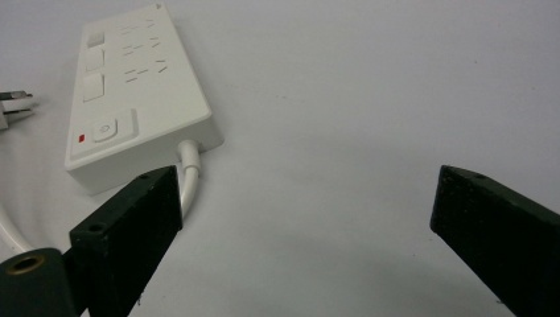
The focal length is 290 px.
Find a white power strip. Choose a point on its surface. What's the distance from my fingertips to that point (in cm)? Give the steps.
Where the fingertips would meet: pixel (302, 175), depth ≈ 11.2 cm
White power strip: pixel (140, 108), depth ≈ 18.0 cm
Ahead = object depth − fingertip depth = 18.0 − 11.2 = 6.8 cm
Right of the fingertips ≈ -9.6 cm
Down from the fingertips ≈ -3.8 cm
Distance = √(ahead² + right² + down²) = √(6.8² + (-9.6)² + (-3.8)²) = 12.4 cm
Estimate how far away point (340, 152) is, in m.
0.17
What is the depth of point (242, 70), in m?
0.24
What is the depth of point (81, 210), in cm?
16.5
